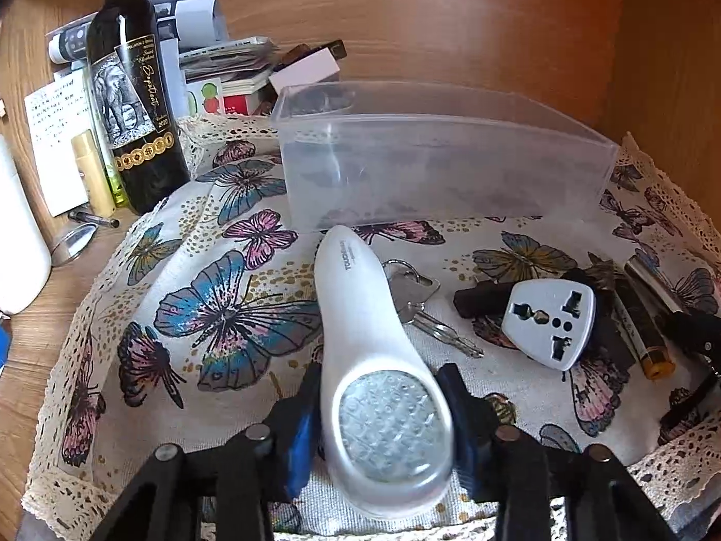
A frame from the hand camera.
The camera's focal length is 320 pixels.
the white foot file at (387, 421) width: 3.3 cm
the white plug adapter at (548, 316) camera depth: 11.6 cm
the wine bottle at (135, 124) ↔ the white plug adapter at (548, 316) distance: 31.4 cm
